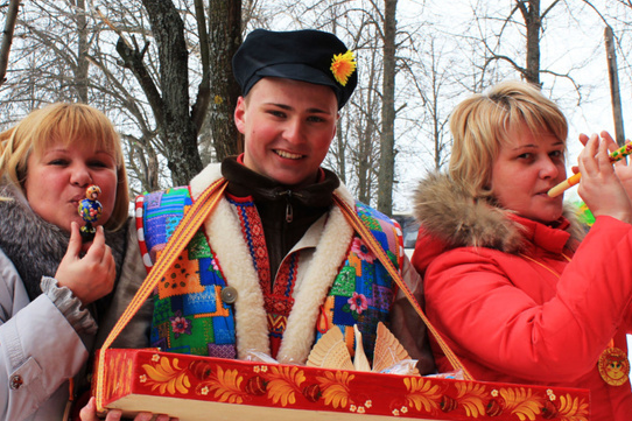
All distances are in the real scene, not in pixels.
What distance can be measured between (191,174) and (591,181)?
3332mm

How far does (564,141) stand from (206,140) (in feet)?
56.6

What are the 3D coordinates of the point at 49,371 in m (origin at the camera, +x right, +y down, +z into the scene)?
(-0.58, 0.35, 1.48)

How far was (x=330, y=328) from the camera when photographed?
167 centimetres

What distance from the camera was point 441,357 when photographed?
1.87 metres

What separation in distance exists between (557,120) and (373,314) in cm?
79

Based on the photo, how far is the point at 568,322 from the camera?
1.57m

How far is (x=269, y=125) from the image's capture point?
1.83 meters

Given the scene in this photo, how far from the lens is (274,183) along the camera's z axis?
1841mm

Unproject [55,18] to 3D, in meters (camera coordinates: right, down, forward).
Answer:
(-2.22, -1.64, 5.92)

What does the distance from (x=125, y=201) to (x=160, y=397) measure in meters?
0.98

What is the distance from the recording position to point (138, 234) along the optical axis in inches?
73.0

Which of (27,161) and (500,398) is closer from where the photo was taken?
(500,398)

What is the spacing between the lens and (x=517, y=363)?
163 cm

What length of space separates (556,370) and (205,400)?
2.82 feet

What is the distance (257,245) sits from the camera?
5.94ft

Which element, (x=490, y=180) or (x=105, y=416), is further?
(x=490, y=180)

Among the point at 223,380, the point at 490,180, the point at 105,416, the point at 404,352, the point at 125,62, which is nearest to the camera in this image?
the point at 223,380

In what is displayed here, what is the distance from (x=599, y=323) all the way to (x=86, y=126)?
1392mm

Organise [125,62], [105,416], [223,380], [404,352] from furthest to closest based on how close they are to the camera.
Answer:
[125,62]
[404,352]
[105,416]
[223,380]

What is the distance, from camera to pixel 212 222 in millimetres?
1778

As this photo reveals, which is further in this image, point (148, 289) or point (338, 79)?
point (338, 79)

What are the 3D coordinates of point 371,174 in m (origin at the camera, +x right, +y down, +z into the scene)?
(1.72, -1.12, 21.79)
